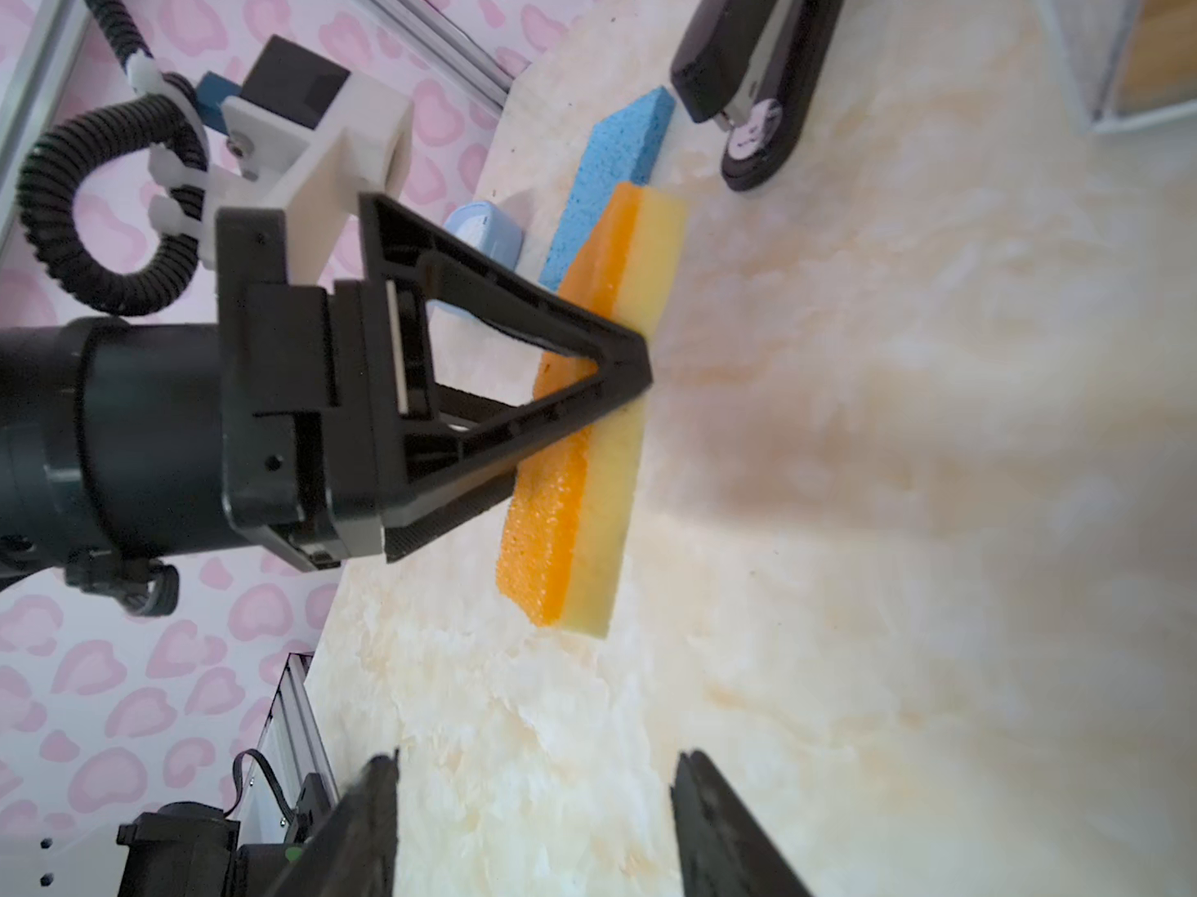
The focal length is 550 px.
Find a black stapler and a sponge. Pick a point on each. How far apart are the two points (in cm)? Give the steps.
Black stapler: at (757, 37), depth: about 24.6 cm
Sponge: at (627, 136), depth: about 36.4 cm
Offset across the image: about 4.6 cm
Depth offset = 36.4 - 24.6 = 11.8 cm
Total distance = sqrt(offset across the image^2 + depth offset^2) = sqrt(4.6^2 + 11.8^2) = 12.7 cm
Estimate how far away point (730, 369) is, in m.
0.252
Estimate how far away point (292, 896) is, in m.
0.064
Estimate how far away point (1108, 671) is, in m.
0.131
